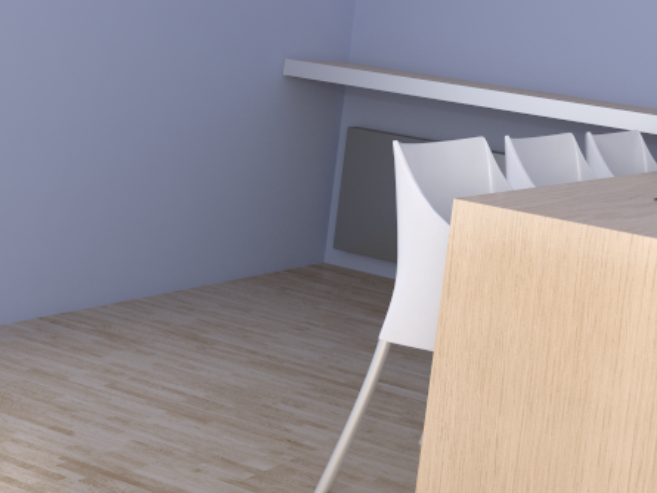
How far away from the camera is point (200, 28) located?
4.51 meters

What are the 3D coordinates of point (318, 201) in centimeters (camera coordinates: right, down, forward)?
(-4, -18, 537)

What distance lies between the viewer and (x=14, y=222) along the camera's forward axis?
3.97 metres

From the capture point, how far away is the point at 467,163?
10.2ft

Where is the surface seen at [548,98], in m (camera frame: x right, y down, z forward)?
(0.76, -0.51, 4.46)

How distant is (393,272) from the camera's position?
533 cm

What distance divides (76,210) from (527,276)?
2.08 metres

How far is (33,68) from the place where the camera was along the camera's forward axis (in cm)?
390

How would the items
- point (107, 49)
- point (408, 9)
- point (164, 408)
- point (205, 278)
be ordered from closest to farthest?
point (164, 408) < point (107, 49) < point (205, 278) < point (408, 9)

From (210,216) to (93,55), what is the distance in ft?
2.90

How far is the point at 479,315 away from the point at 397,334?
318 mm

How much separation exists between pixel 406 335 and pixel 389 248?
245cm

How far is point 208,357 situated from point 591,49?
1907 mm

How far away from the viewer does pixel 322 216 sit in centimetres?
542

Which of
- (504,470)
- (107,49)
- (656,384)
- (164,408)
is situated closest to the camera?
(656,384)

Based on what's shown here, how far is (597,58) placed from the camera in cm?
478

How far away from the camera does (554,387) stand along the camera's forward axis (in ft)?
8.08

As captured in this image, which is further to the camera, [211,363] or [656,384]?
[211,363]

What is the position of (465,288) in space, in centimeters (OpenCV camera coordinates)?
(27, 8, 255)

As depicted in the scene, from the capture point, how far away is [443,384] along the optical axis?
2589 mm

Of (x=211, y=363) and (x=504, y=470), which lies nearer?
(x=504, y=470)

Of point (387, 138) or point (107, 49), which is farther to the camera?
point (387, 138)

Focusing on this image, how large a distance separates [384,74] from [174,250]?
0.98m
